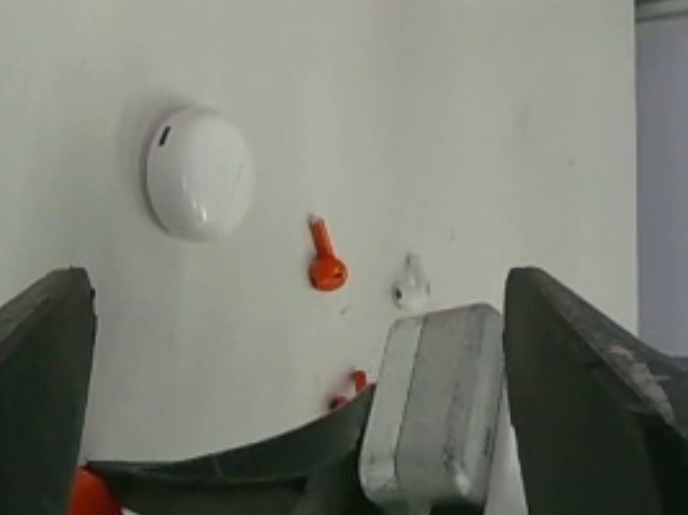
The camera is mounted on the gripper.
How far apart, point to point, are the spot at pixel [611, 230] and the spot at pixel [191, 287] in cm? Use a full sentence. The vector from the spot at pixel [611, 230] to the spot at pixel [191, 287] has a length of 55.4 cm.
i need the depth for the spot at pixel [539, 55]
Measure in cm. Use a full sentence. Looking through the camera, the spot at pixel [539, 55] is about 71.7 cm away.
What depth does the camera see the spot at pixel [96, 467] at in cm? Use a full sentence. The spot at pixel [96, 467] lies at roughly 31.9 cm from the camera.
Looking at this photo, what's the depth of the spot at pixel [191, 287] in cm? Use a full sentence. The estimated depth of the spot at pixel [191, 287] from the camera is 37.8 cm.
